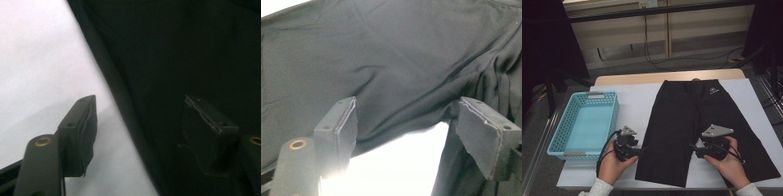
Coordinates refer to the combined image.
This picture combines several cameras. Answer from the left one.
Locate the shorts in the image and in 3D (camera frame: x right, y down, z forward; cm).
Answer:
[194,49], at (5.9, -4.5, 16.5)

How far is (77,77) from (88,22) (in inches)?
1.95

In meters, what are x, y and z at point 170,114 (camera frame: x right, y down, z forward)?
(0.027, 0.011, 0.120)

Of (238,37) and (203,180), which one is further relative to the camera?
(238,37)

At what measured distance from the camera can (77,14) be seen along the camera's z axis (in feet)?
0.490

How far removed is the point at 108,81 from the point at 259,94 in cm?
13.2

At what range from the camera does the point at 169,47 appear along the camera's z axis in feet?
0.516

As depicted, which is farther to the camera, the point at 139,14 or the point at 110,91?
the point at 139,14

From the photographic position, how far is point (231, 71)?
16.5 centimetres

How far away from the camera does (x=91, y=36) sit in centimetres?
14.0

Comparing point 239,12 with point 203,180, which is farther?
point 239,12

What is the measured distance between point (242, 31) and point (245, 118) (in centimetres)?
9.9

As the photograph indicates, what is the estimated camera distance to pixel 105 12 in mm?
155

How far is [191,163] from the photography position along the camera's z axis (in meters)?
0.106

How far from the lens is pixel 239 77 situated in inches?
6.44

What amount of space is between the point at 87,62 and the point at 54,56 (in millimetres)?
26

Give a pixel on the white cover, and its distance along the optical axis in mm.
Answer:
(11, 61), 123 mm

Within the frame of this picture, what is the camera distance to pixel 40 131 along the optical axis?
11.0 centimetres

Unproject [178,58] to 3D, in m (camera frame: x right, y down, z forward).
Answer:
(0.041, -0.034, 0.154)
